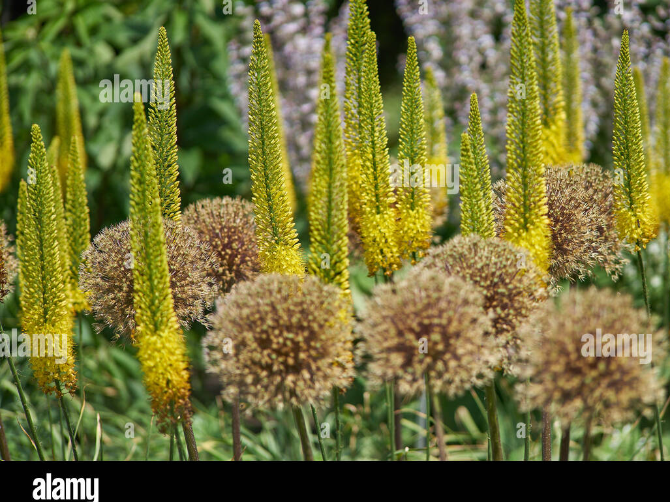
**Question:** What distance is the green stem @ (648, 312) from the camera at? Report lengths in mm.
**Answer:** 950 mm

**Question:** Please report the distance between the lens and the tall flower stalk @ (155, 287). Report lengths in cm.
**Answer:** 82.1 cm

